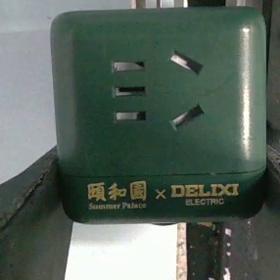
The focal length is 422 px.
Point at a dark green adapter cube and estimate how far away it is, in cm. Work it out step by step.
Pixel: (158, 113)
Endpoints: (157, 9), (163, 223)
Apparent size = sqrt((163 - 157)^2 + (223 - 9)^2) = 214 px
Real size ≈ 5.5 cm
Depth = focal length * real size / apparent size = 422 * 5.5 / 214 = 10.8 cm
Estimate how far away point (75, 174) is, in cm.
10.7
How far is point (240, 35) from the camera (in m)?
0.104
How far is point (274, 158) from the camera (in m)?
0.115
